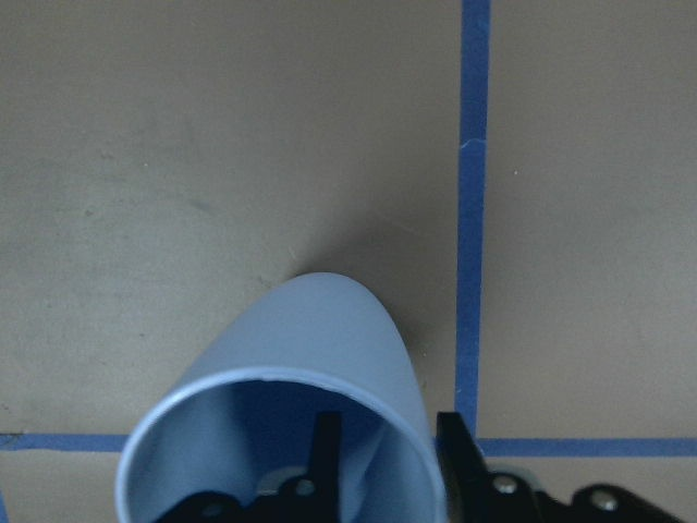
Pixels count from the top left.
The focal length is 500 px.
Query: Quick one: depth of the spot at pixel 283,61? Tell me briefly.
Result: About 7.3 in from the camera.
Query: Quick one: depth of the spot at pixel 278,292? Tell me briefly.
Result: About 7.0 in from the camera.
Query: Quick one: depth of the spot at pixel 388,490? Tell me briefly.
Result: About 6.1 in from the camera.
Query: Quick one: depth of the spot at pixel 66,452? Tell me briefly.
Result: About 9.6 in from the camera.
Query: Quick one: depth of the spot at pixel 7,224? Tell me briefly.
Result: About 8.3 in from the camera.
